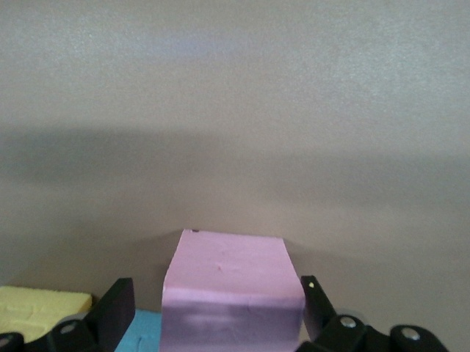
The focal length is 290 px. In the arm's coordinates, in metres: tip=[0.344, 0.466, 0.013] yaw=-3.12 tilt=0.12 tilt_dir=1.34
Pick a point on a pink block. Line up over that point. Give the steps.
Pink block: at (233, 298)
Going straight down, the gripper lands at: (217, 280)
Gap right in the picture ~ 0.010 m
Gap up in the picture ~ 0.018 m, after correcting for the viewing angle (in raw pixels, the point is below the landing spot)
Picture right, in the arm's axes = (cos(yaw), sin(yaw)) = (cos(-3.12), sin(-3.12)) = (-1.000, -0.022)
Picture up, in the arm's axes = (-sin(yaw), cos(yaw)) = (0.022, -1.000)
Move = gap right * picture right + gap up * picture up = 0.010 * (-1.000, -0.022) + 0.018 * (0.022, -1.000) = (-0.010, -0.018) m
New position = tip + move = (0.344, 0.466) + (-0.010, -0.018) = (0.334, 0.448) m
Distance to move = sqrt((-0.010)**2 + (-0.018)**2) = 0.021 m
Lined up before the move (within 0.02 m)? 0.021 >= 0.02, so no
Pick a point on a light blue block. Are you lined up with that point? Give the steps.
Light blue block: at (141, 337)
Going straight down, the gripper lands at: (217, 280)
Gap right in the picture ~ -0.043 m
Gap up in the picture ~ -0.028 m
Picture right, in the arm's axes = (cos(yaw), sin(yaw)) = (cos(-3.12), sin(-3.12)) = (-1.000, -0.022)
Picture up, in the arm's axes = (-sin(yaw), cos(yaw)) = (0.022, -1.000)
Move = gap right * picture right + gap up * picture up = -0.043 * (-1.000, -0.022) + (-0.028) * (0.022, -1.000) = (0.042, 0.029) m
New position = tip + move = (0.344, 0.466) + (0.042, 0.029) = (0.386, 0.495) m
Distance to move = sqrt(0.042**2 + 0.029**2) = 0.051 m
Lined up (within 0.02 m)? 0.051 >= 0.02, so no
